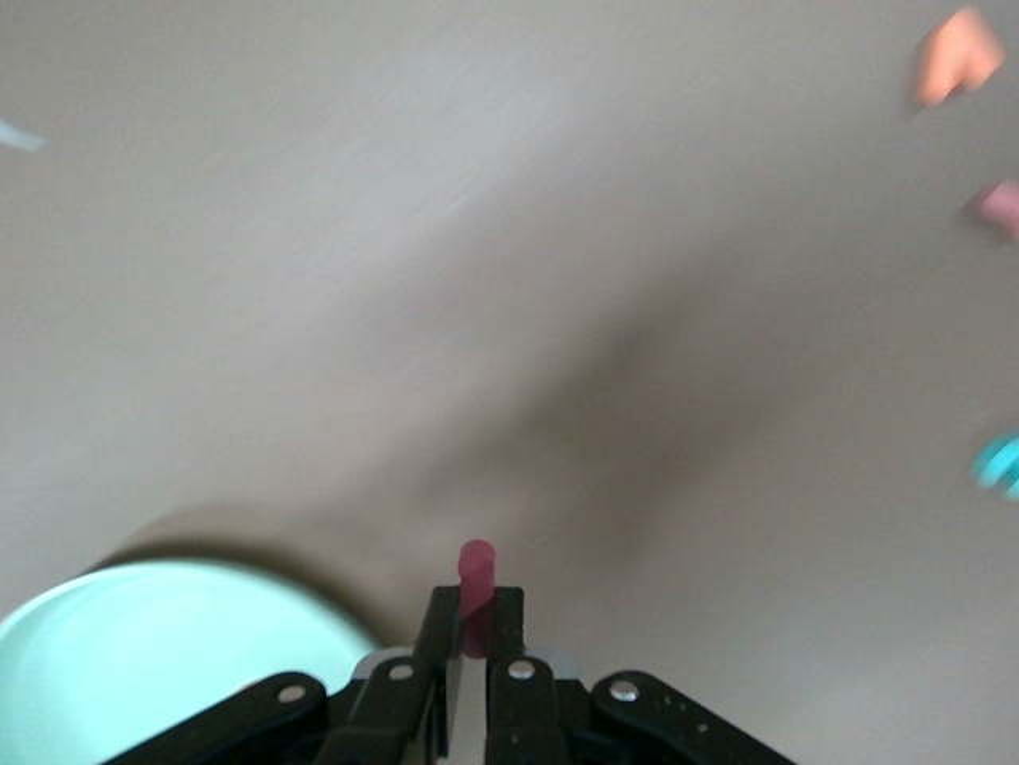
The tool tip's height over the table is 10.3 cm.
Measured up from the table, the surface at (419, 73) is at 0.0 cm.
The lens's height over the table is 24.5 cm.
